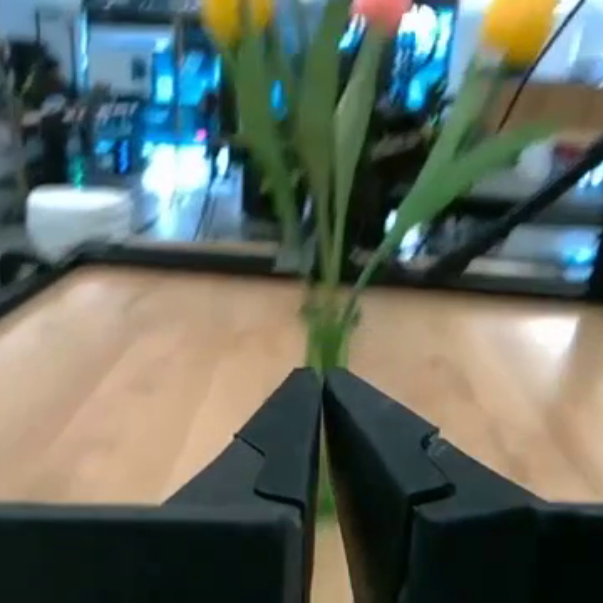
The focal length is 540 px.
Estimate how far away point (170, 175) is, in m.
4.507
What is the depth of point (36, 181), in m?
4.512
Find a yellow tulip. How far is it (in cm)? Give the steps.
Location: (508, 27)
Edge pixels: (483, 33), (548, 33)
Span in the image = 548 - 483 = 65 px
Real span ~ 3.1 cm
Depth = focal length * real span / span in the image = 540 * 3.1 / 65 = 25.8 cm
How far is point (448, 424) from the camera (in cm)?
44.1
